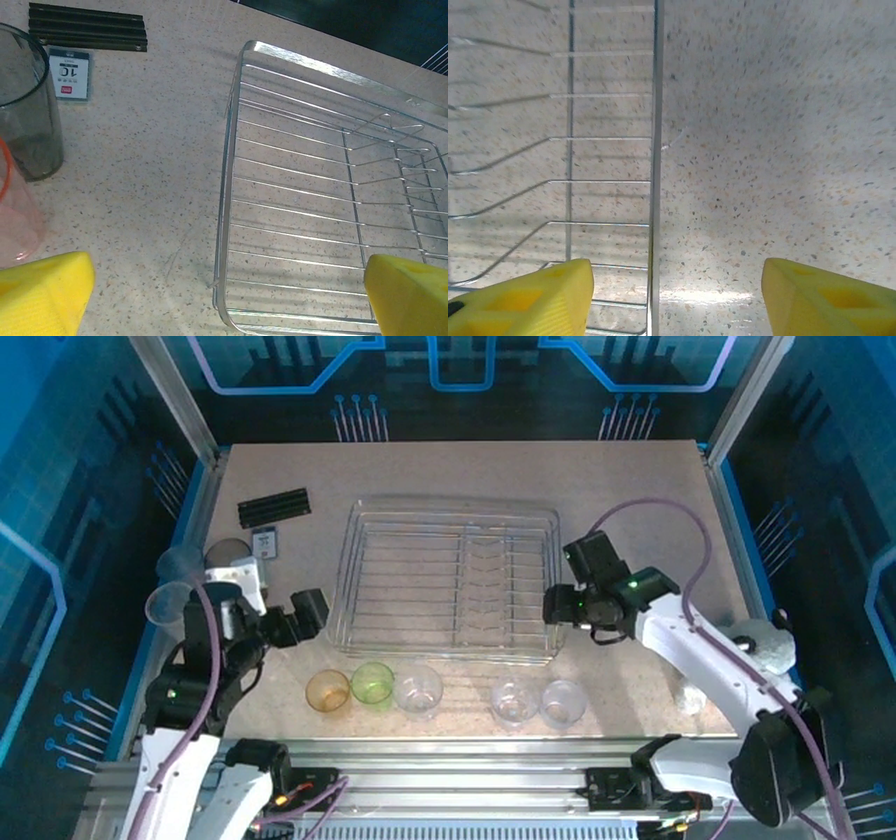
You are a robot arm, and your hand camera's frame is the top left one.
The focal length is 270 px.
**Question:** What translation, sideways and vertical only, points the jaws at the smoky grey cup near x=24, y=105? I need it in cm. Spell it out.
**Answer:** left fourteen centimetres, up three centimetres

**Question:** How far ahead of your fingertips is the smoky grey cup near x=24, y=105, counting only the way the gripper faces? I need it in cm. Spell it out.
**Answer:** eleven centimetres

